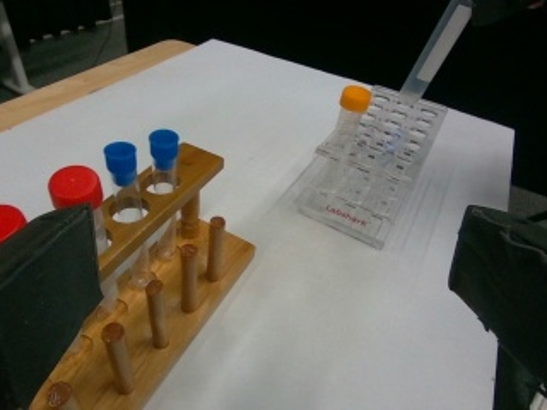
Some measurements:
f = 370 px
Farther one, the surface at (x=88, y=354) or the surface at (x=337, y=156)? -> surface at (x=337, y=156)
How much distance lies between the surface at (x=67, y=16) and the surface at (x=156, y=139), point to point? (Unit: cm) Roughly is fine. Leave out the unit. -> 255
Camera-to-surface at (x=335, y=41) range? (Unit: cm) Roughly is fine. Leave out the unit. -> 107
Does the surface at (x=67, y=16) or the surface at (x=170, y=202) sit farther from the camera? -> surface at (x=67, y=16)
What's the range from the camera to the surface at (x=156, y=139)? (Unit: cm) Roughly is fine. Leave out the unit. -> 20
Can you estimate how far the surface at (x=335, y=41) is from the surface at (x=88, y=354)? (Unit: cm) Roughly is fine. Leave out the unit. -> 106
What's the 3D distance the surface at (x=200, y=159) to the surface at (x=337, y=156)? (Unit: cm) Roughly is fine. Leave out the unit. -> 11
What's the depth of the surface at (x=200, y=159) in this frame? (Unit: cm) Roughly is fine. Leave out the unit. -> 25
